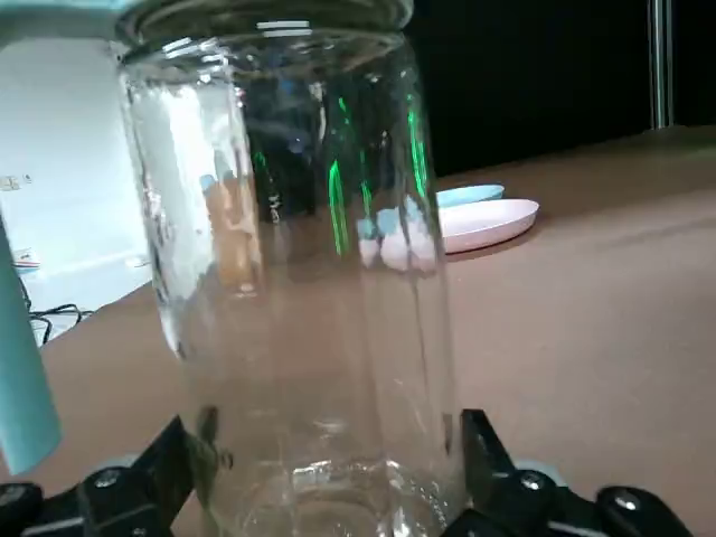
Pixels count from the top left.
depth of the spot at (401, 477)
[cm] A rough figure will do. Approximately 13cm
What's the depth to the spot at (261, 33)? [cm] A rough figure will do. Approximately 10cm
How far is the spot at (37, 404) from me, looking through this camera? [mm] Approximately 103mm
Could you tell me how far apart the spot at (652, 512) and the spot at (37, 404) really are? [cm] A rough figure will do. Approximately 14cm
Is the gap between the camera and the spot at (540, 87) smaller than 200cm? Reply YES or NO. YES
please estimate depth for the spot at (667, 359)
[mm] Approximately 203mm
